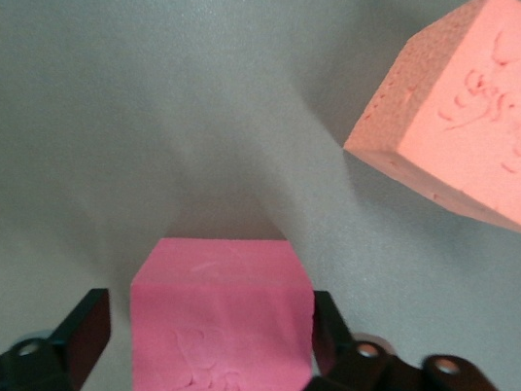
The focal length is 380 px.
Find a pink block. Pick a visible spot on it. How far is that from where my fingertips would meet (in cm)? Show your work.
Where the fingertips would meet: pixel (209, 317), depth ≈ 16.4 cm
Pink block: pixel (223, 307), depth ≈ 12.4 cm
Forward = object depth - fingertip depth = 12.4 - 16.4 = -4.0 cm
Right of the fingertips ≈ 0.7 cm
Down from the fingertips ≈ -1.9 cm
Distance = √(forward² + right² + down²) = √((-4.0)² + 0.7² + (-1.9)²) = 4.5 cm
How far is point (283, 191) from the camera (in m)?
0.180
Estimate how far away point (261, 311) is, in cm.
12.4
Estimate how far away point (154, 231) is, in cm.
18.1
